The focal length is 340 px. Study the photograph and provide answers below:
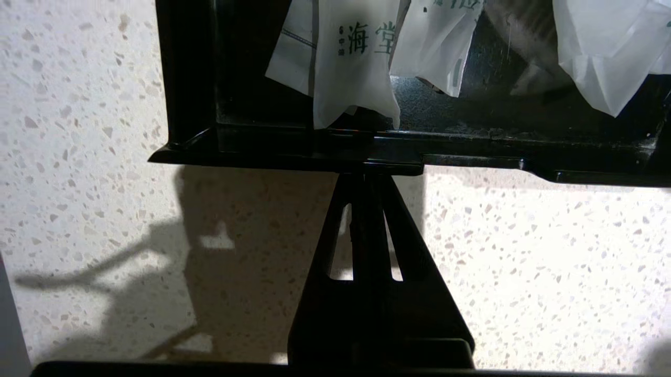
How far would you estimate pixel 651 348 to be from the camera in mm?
203

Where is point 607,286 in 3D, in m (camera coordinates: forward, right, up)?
(0.188, 0.152, -0.052)

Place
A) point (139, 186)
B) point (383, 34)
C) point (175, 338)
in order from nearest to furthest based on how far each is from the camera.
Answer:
point (383, 34)
point (139, 186)
point (175, 338)

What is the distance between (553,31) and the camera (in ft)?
0.467

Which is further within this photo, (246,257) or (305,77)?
(246,257)

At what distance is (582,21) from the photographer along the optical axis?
0.136m

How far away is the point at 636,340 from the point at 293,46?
254 millimetres

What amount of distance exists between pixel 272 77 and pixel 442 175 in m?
0.090

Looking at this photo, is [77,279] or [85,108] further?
[77,279]

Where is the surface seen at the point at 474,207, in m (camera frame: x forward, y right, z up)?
(0.169, 0.069, -0.007)

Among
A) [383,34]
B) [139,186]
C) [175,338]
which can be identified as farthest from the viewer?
[175,338]

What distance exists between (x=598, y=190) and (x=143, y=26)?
224 mm

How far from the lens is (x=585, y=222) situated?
0.175m

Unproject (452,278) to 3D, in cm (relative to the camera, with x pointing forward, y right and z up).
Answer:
(18.1, 6.2, -4.6)

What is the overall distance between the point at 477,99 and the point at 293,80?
81 mm

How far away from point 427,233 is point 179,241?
12.3 cm

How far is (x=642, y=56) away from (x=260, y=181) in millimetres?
171

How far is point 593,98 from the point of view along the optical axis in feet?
0.472

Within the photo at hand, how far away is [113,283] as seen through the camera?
0.171 meters

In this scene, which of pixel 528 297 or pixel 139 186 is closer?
pixel 139 186

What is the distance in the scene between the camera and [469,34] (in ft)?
0.460

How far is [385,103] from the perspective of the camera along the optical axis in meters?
0.140

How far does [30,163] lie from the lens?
0.150 m
